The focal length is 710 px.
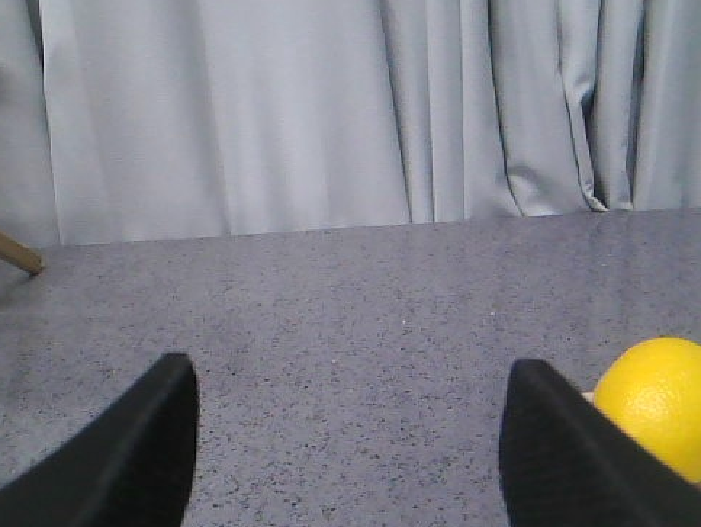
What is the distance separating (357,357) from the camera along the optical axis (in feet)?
1.81

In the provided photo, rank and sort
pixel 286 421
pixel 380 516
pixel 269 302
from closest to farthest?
pixel 380 516 → pixel 286 421 → pixel 269 302

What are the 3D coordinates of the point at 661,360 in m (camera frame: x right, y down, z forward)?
(0.160, 0.050, 0.376)

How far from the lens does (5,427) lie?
0.51 m

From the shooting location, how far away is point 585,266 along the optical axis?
0.66 m

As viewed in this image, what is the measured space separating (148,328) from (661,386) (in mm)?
411

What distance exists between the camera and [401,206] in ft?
2.52

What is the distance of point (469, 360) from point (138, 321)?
11.28 inches

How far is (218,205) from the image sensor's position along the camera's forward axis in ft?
2.55

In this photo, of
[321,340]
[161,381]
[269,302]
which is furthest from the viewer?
[269,302]

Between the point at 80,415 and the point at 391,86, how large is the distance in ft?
1.39

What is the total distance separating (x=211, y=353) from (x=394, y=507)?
21.6 centimetres

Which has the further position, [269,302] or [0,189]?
[0,189]

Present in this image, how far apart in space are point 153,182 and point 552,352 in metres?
0.45

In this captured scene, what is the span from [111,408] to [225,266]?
62.4 cm

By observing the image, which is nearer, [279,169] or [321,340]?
[321,340]

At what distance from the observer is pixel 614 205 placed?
0.76 m

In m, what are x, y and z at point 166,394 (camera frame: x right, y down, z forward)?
(-0.025, 0.017, 0.098)

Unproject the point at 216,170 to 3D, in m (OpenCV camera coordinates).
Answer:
(-0.144, -0.100, 0.764)

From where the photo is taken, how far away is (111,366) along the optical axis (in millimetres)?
567

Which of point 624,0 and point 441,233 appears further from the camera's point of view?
point 441,233

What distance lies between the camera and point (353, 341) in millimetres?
571

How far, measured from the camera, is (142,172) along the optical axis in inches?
29.54
